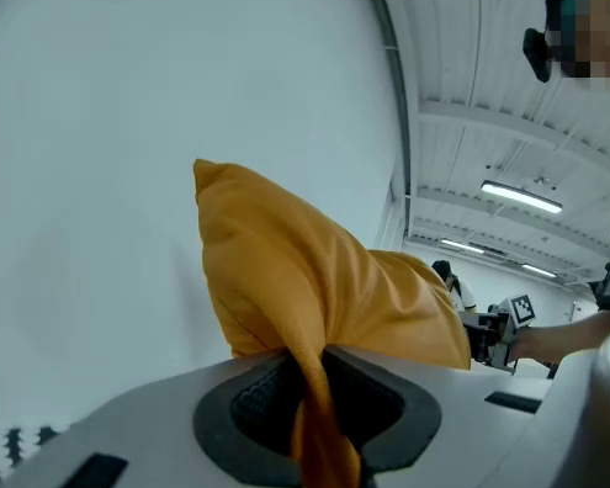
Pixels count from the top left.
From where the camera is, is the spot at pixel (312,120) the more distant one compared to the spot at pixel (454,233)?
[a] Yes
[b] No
b
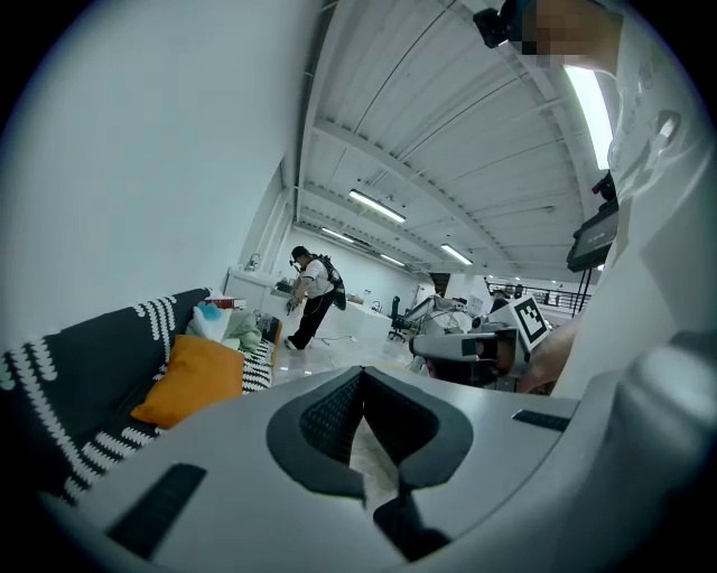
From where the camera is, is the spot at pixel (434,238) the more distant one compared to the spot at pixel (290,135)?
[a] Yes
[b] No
a
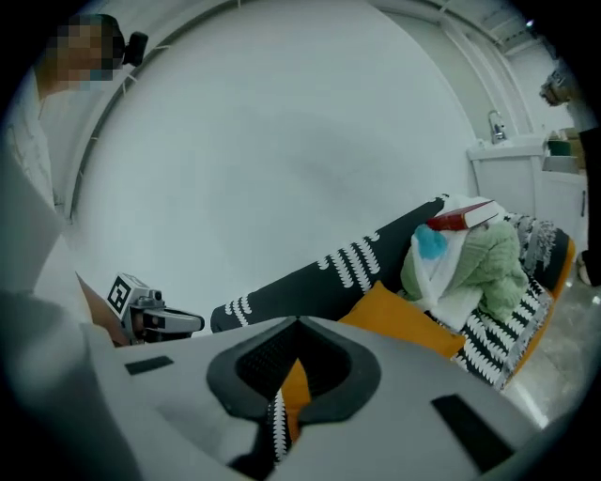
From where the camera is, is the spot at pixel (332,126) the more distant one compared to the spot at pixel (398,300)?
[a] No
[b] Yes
b
